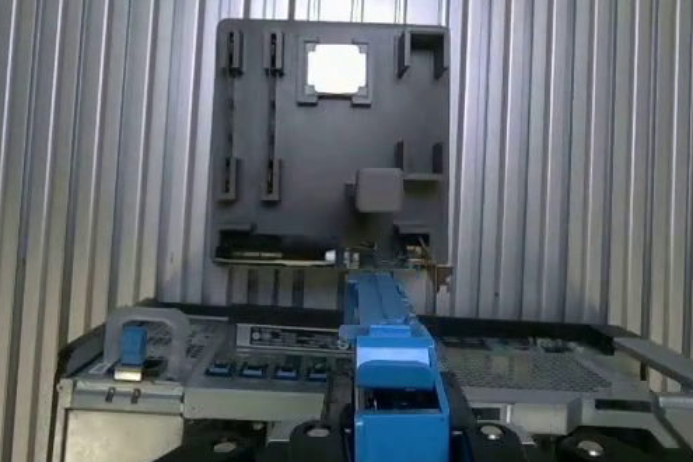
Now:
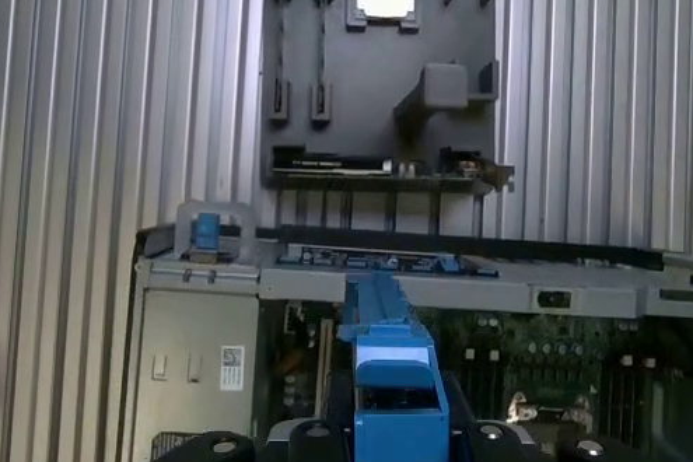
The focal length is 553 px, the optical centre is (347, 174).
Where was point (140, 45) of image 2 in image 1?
[90, 120]
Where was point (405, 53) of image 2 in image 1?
[356, 130]
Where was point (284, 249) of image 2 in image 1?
[234, 330]
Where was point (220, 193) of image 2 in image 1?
[170, 268]
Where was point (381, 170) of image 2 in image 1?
[324, 260]
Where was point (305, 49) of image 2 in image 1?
[256, 125]
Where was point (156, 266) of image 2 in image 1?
[79, 385]
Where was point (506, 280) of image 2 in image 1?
hidden
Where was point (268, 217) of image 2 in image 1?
[218, 293]
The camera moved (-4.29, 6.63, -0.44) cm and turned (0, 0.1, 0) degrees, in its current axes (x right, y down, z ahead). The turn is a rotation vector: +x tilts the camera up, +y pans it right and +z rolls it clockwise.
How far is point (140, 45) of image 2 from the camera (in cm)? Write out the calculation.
Match in image 1: (90, 120)
Lens distortion: small
Without the rotation = (90, 120) rotated by (0, -0.1, 0) degrees = (89, 120)
Disparity in y = 120 - 45 = 75 px
Pixels from centre = 120 - 174 = -54 px
Depth = (focal length × move down - pixels from centre × move ahead) / disparity = (553 × 6.63 - (-54) × (-0.44)) / 75 = (3666.39 - 23.76) / 75 = 3642.63 / 75 = 48.6 cm
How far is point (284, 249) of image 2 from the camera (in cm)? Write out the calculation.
Match in image 1: (234, 330)
Lens distortion: small
Without the rotation = (234, 330) rotated by (0, -0.1, 0) degrees = (233, 330)
Disparity in y = 330 - 249 = 81 px
Pixels from centre = 330 - 174 = 156 px
Depth = (focal length × move down - pixels from centre × move ahead) / disparity = (553 × 6.63 - 156 × (-0.44)) / 81 = (3666.39 - (-68.64)) / 81 = 3735.03 / 81 = 46.1 cm
